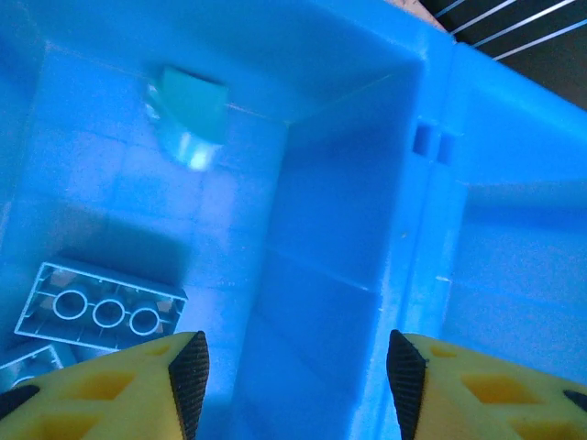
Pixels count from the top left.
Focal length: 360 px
What is the distance between the camera and the upturned brick located at (x=101, y=307)?
A. 16cm
B. 3cm
C. 8cm
D. 35cm
Answer: A. 16cm
To get the blurred pale brick located at (x=188, y=119) straight ahead of the gripper, up or down in its camera view?
A. down
B. up
Answer: B. up
What is the forward (approach-axis) distance from the jaw tips to the blurred pale brick located at (x=188, y=119)?
A. 62cm
B. 19cm
C. 34cm
D. 10cm
Answer: D. 10cm
The upturned brick located at (x=101, y=307): left or right of the hand?
A. right
B. left
Answer: B. left
For the next grasp on the blurred pale brick located at (x=188, y=119), shift left or shift right?
A. right
B. left
Answer: B. left
